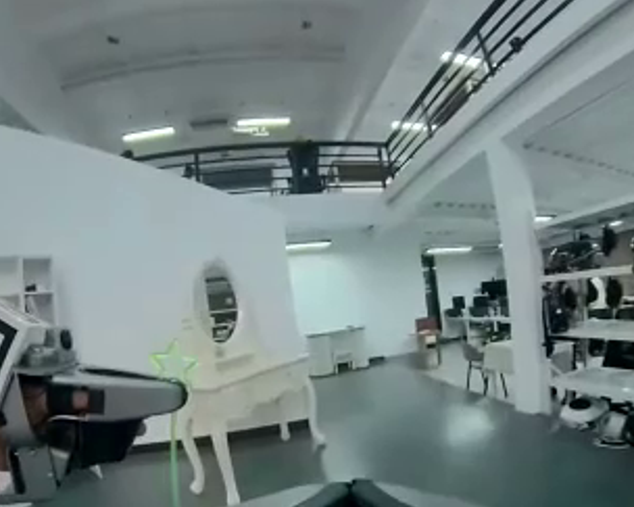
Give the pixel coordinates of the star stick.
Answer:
(176, 361)

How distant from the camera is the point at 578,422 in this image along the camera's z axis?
5.119 feet

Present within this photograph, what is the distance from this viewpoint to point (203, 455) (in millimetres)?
2252

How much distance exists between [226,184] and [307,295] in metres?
2.274

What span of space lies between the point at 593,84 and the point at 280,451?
3.526m

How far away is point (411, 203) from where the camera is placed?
13.843 ft

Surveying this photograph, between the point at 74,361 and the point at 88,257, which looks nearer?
the point at 74,361

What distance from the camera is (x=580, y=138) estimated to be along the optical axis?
8.794 ft

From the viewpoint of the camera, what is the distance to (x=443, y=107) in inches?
145.57

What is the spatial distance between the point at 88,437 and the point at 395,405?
10.726ft

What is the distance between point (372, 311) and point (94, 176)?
4490mm

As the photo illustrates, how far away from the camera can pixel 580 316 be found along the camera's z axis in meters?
2.148

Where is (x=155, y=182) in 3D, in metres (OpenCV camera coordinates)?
(-1.487, -0.695, 2.860)

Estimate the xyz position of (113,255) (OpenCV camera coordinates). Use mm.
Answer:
(-1770, -48, 2579)

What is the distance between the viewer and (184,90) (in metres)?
6.470

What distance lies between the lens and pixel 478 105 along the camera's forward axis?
8.366ft

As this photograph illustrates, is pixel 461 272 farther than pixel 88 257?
Yes

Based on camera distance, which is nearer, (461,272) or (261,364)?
(261,364)
